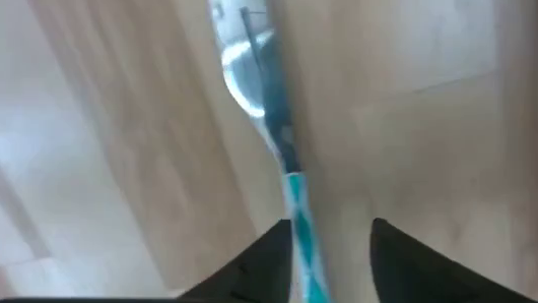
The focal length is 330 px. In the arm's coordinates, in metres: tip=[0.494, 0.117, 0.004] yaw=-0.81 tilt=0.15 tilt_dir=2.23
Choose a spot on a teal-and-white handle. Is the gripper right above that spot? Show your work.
Teal-and-white handle: at (300, 219)
Going straight down, the gripper lands at: (332, 218)
Offset right in the picture ≈ -0.011 m
Offset up in the picture ≈ 0.000 m
Picture right, in the arm's axes = (cos(yaw), sin(yaw)) = (cos(-0.81), sin(-0.81)) = (0.689, -0.724)
Picture up, in the arm's axes = (-sin(yaw), cos(yaw)) = (0.724, 0.689)
Move = offset right · picture right + offset up · picture up = -0.011 · (0.689, -0.724) + 0.000 · (0.724, 0.689) = (-0.008, 0.008) m
Target = tip + move = (0.494, 0.117) + (-0.008, 0.008) = (0.486, 0.125) m
Distance to move = √((-0.008)² + 0.008²) = 0.011 m
Lined up (within 0.02 m)? 0.011 < 0.02, so yes
